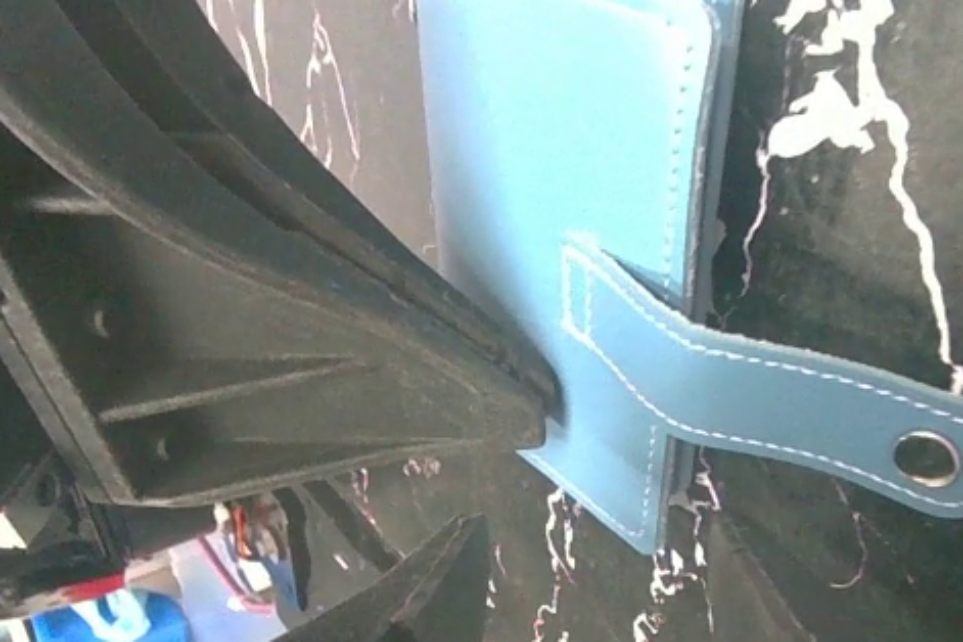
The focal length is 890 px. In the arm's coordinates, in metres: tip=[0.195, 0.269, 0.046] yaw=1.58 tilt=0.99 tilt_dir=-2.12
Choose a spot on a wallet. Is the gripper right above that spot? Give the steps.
Wallet: at (579, 11)
Where the gripper would land: (740, 473)
Gap right in the picture: about -0.021 m
Gap up in the picture: about 0.080 m
Picture right, in the arm's axes = (cos(yaw), sin(yaw)) = (cos(1.58), sin(1.58)) = (-0.009, 1.000)
Picture up, in the arm's axes = (-sin(yaw), cos(yaw)) = (-1.000, -0.009)
Move = gap right * picture right + gap up * picture up = -0.021 * (-0.009, 1.000) + 0.080 * (-1.000, -0.009) = (-0.080, -0.022) m
Goal = tip + move = (0.195, 0.269) + (-0.080, -0.022) = (0.115, 0.247) m
Distance to move = sqrt((-0.080)^2 + (-0.022)^2) = 0.083 m
Lined up (within 0.02 m)? 0.083 >= 0.02, so no
